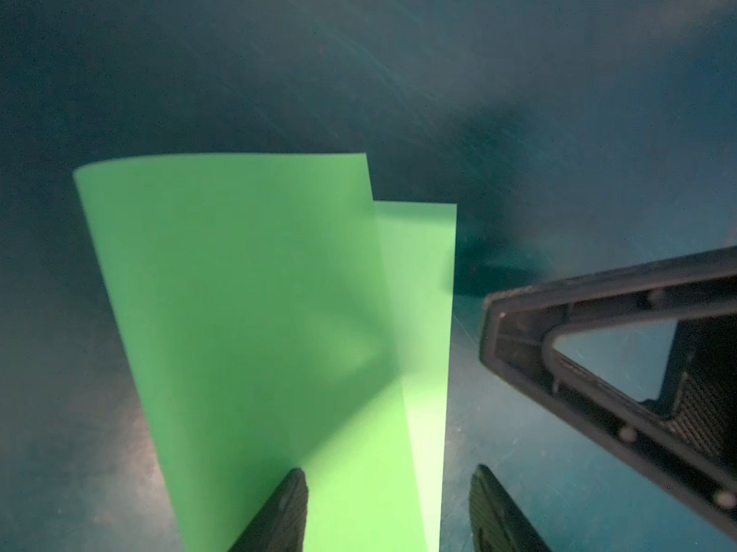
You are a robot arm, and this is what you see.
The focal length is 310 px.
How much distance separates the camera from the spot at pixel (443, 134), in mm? 111 mm
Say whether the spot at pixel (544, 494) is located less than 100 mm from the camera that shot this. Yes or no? no
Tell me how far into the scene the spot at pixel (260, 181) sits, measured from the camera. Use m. 0.098 m
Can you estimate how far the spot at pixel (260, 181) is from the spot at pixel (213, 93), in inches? 1.0 in
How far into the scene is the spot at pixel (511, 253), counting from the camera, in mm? 127 mm
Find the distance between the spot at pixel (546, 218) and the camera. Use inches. 5.1 in
